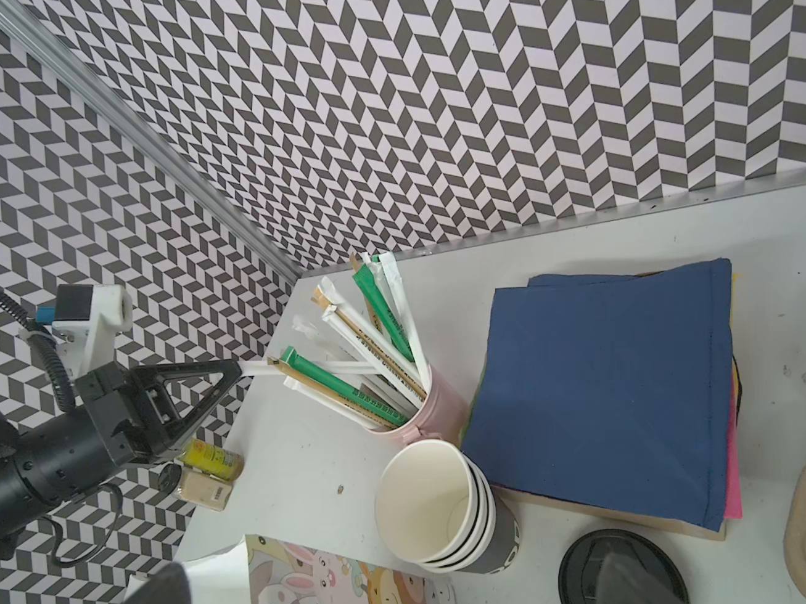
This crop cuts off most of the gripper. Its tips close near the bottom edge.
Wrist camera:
how far do I still have to push forward to be even with the pink holder at (439, 421)
27.7 cm

How far is the pink holder at (439, 421) laterally from where the fingertips are?
8.0 cm right

how far forward along the gripper's axis is the black lid at (604, 542) relative to the finger tips
16.4 cm

Relative to the gripper, how far over to the left or right is the black lid at (604, 542)?
18.9 cm right

